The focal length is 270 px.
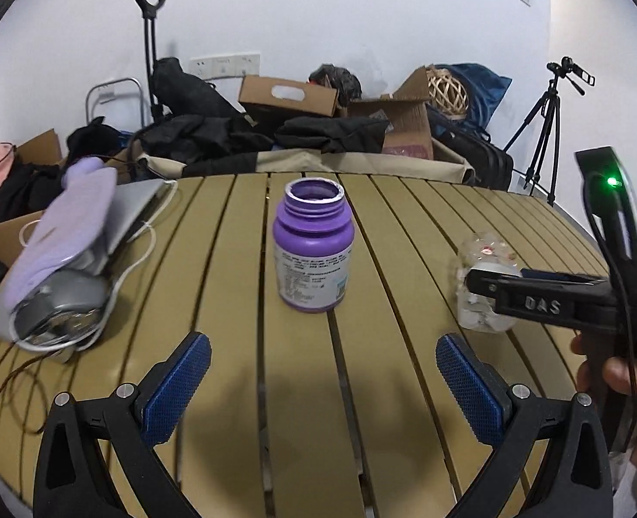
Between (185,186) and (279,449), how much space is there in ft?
1.34

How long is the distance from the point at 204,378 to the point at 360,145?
1.480 ft

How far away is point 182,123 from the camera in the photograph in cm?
49.5

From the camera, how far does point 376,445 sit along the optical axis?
140 mm

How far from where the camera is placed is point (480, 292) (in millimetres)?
169

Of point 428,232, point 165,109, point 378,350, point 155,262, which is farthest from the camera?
point 165,109

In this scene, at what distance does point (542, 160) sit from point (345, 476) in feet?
4.30

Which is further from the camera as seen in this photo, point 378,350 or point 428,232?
point 428,232

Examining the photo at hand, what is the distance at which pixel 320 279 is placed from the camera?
0.20 metres

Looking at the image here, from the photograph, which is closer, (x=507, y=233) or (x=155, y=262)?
(x=155, y=262)

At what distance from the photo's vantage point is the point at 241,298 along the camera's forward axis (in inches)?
9.06

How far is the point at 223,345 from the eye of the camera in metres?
0.19

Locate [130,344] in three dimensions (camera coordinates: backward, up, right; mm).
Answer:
(-178, -73, -161)

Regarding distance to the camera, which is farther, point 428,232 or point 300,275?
point 428,232

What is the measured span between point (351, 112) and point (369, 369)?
573mm

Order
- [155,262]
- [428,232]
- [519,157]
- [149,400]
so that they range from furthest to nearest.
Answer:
[519,157], [428,232], [155,262], [149,400]

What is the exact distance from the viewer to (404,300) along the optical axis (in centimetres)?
24.0

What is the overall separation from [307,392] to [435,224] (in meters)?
0.29

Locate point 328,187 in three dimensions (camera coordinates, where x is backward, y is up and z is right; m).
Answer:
(-0.190, 0.052, 0.007)

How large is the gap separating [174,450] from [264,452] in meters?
0.06

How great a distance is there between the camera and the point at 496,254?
0.20 meters

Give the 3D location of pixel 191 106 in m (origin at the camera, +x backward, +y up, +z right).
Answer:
(-0.580, 0.414, -0.348)

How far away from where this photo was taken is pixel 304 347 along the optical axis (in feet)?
0.65
